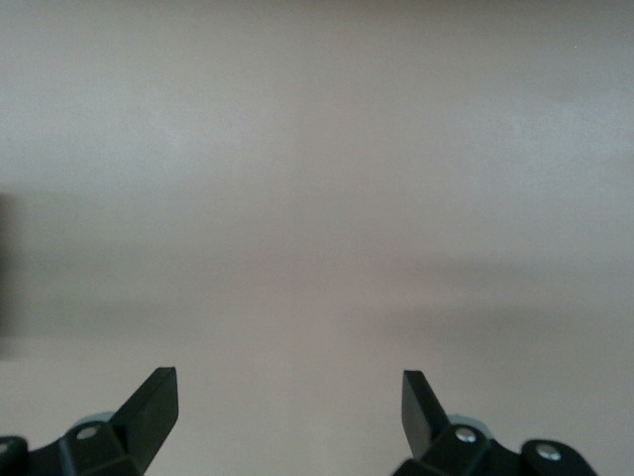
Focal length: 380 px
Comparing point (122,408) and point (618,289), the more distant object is point (618,289).
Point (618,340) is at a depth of 55.6cm.
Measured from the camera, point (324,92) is 51.6cm away.
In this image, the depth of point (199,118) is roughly 52.3cm.
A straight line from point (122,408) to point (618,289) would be 65.2cm long.
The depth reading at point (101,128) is 52.7cm.
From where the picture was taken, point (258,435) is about 58.5cm away.
